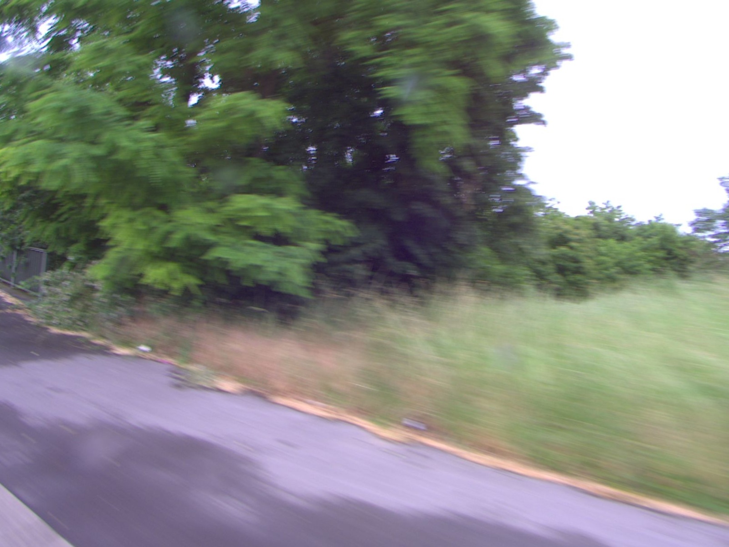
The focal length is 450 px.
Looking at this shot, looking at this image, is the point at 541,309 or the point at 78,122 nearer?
the point at 78,122

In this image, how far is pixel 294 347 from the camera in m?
5.17

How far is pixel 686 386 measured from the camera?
430 cm

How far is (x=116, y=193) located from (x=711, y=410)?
279 inches

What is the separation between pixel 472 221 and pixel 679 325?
400 cm

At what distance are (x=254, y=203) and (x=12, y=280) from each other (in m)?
8.23

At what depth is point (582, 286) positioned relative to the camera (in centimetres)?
1405

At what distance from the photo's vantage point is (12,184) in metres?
7.12

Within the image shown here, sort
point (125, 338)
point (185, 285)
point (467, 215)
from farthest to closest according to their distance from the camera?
point (467, 215) → point (185, 285) → point (125, 338)

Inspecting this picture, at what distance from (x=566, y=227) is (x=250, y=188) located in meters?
11.9

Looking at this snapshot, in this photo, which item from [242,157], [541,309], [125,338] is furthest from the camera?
[541,309]

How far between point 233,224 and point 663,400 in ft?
18.1

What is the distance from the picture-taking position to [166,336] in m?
6.05

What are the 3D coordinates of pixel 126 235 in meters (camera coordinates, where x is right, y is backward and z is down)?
(-3.14, -5.91, -0.48)

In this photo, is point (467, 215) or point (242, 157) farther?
point (467, 215)

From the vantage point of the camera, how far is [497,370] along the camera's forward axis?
5.04 metres

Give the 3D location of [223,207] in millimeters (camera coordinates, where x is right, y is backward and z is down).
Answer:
(-2054, -6557, -926)

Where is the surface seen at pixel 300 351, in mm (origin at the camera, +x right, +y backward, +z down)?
(-783, -5425, 912)

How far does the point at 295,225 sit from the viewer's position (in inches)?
251

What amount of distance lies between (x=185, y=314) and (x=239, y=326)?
781 millimetres

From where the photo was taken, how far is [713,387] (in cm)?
434

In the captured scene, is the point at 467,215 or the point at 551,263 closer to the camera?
the point at 467,215

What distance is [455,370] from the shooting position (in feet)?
15.9
